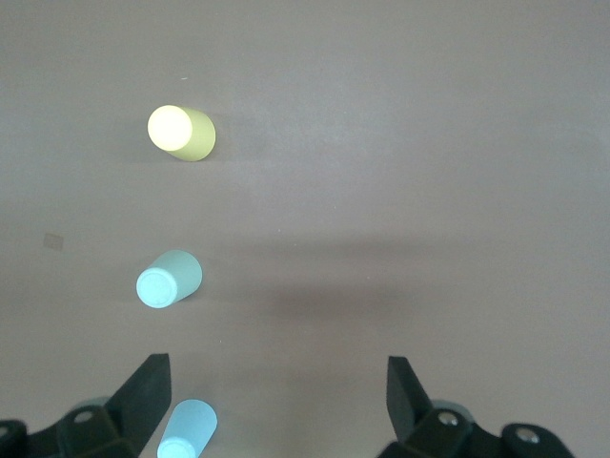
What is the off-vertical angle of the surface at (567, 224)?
Around 90 degrees
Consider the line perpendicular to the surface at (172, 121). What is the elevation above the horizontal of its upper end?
Around 86 degrees
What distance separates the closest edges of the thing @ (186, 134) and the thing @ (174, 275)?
Around 13.5 centimeters
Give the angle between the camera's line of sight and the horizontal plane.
Around 82 degrees
